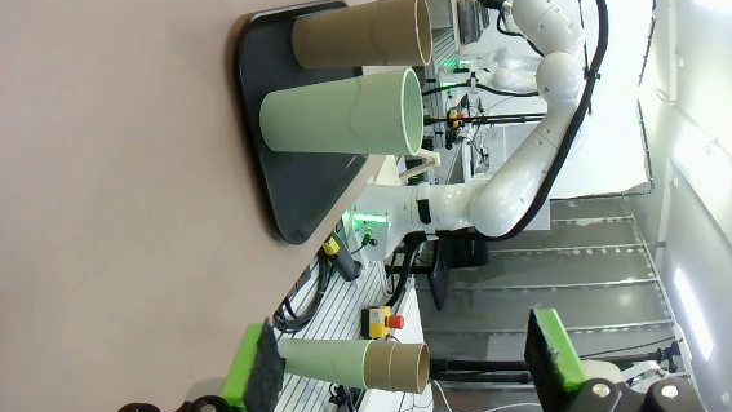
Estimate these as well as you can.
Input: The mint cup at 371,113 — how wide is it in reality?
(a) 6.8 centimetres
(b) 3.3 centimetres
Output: (a) 6.8 centimetres
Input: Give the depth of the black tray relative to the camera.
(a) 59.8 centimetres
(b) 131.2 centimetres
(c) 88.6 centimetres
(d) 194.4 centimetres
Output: (a) 59.8 centimetres
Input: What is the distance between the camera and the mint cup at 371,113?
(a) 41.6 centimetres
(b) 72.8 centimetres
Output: (a) 41.6 centimetres
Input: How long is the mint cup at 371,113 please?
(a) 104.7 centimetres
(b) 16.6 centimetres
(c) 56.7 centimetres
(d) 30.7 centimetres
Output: (b) 16.6 centimetres
